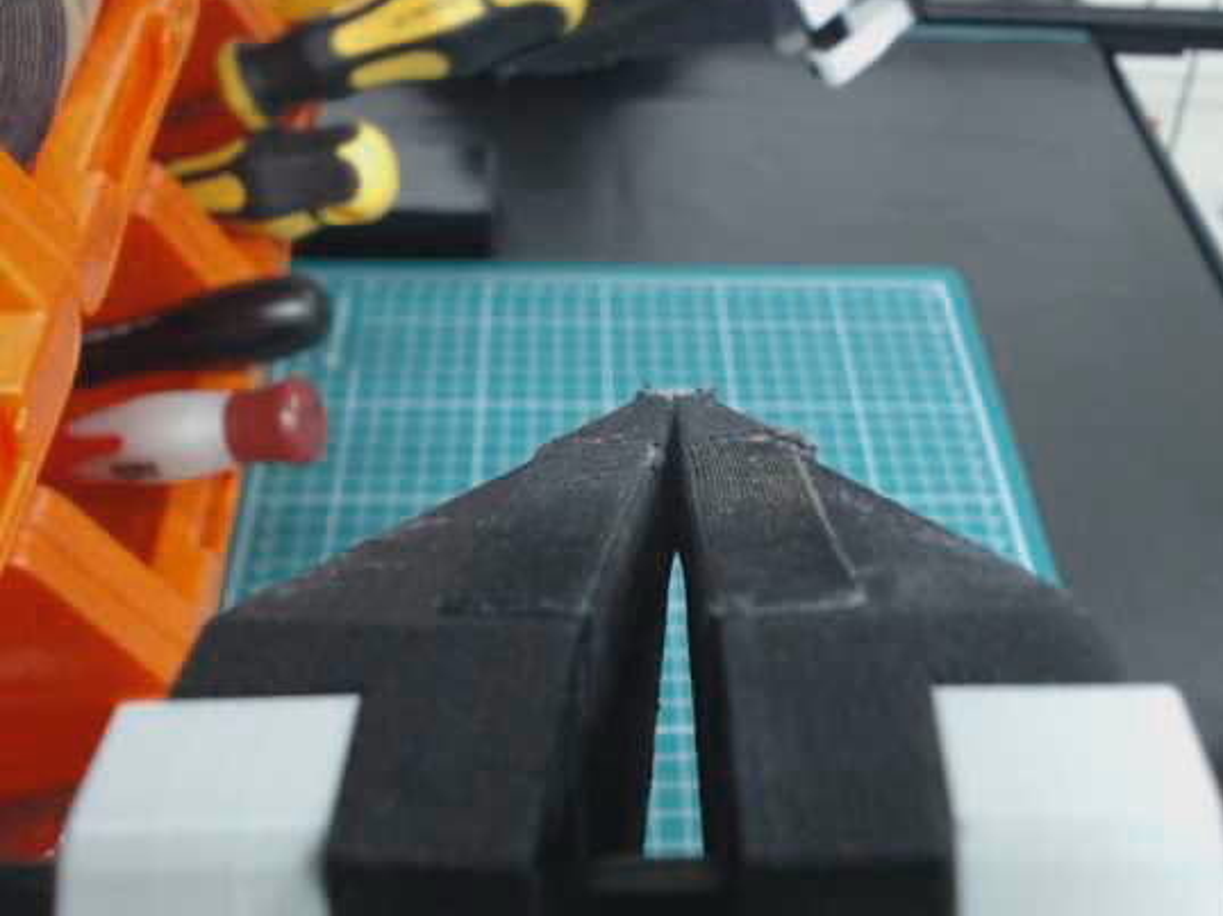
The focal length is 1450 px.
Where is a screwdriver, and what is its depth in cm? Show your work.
Position in the image: (280, 182)
Opposite edges: (275, 130), (300, 236)
Span in the image = √((300 − 275)² + (236 − 130)²) = 109 px
True span ≈ 2.8 cm
Depth = focal length × true span / span in the image = 1450 × 2.8 / 109 = 37.2 cm
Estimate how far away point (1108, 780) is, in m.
0.065
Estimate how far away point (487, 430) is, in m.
0.534
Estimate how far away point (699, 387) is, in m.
0.560
